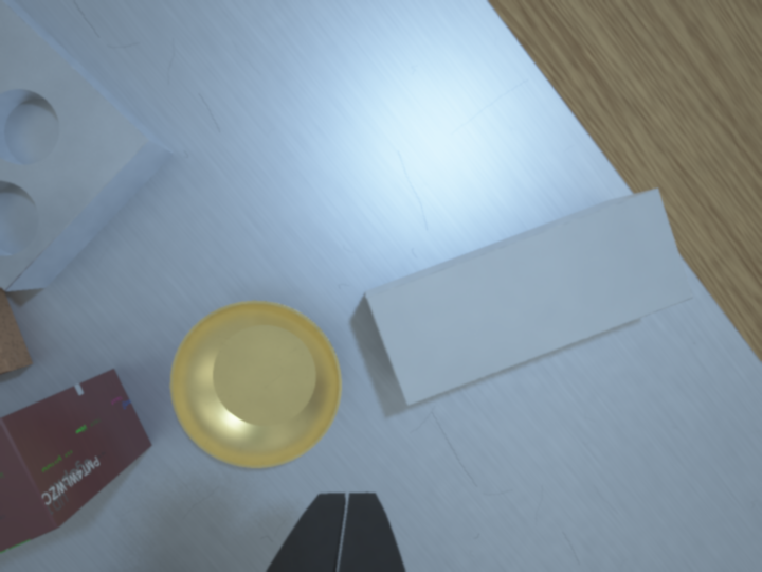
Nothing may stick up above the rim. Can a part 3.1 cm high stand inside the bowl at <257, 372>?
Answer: No
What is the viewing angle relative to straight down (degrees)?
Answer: 4°
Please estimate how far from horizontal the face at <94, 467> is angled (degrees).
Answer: 90°
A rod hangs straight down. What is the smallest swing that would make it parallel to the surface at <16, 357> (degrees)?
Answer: 0°
